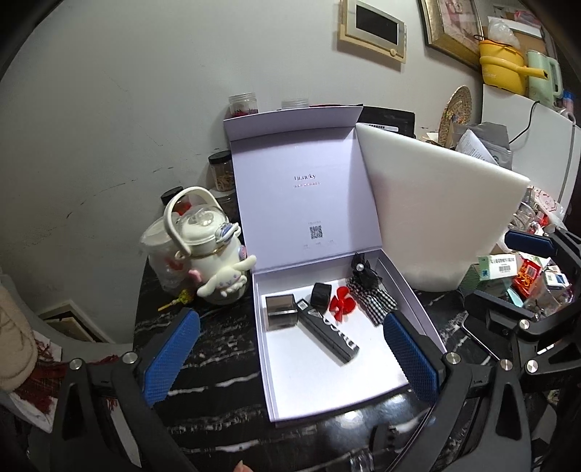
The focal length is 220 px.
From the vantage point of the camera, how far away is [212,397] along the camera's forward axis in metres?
0.242

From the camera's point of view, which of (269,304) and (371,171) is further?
(371,171)

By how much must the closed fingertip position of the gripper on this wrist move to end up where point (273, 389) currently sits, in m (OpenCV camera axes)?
(-0.021, 0.150, 0.113)

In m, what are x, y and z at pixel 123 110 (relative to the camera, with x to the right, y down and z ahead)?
(-0.368, -0.299, 0.320)

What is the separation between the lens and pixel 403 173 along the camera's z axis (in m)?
0.282

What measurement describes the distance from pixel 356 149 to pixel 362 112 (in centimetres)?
8.9

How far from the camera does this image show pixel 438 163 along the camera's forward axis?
228mm

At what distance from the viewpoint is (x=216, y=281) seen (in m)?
0.299

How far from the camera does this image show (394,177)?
0.301 meters

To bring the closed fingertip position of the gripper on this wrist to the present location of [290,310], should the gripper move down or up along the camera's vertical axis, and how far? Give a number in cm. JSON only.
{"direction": "down", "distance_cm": 5.8}

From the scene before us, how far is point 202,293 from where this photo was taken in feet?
0.962

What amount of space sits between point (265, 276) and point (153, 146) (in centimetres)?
38.9

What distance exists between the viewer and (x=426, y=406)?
7.66 inches

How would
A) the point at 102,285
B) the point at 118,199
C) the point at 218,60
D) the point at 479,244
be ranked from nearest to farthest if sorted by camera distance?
the point at 479,244
the point at 218,60
the point at 118,199
the point at 102,285

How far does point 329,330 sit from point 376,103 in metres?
0.600

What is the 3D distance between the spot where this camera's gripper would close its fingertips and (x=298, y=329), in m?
0.211

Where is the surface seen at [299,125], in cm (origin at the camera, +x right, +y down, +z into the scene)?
(1.6, -20.1, 33.4)

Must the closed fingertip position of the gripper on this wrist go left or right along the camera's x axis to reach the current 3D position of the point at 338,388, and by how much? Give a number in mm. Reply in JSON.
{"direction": "right", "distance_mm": 64}

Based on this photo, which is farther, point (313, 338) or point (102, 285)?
point (102, 285)

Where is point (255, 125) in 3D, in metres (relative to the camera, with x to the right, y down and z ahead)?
(-0.053, -0.190, 0.312)

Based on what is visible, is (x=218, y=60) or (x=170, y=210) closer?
(x=170, y=210)

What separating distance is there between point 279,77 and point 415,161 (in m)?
0.366

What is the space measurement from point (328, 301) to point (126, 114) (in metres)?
0.562

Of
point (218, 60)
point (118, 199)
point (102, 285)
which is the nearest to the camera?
point (218, 60)

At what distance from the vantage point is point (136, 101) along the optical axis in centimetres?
32.3

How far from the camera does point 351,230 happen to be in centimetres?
35.4

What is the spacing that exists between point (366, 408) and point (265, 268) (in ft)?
0.830
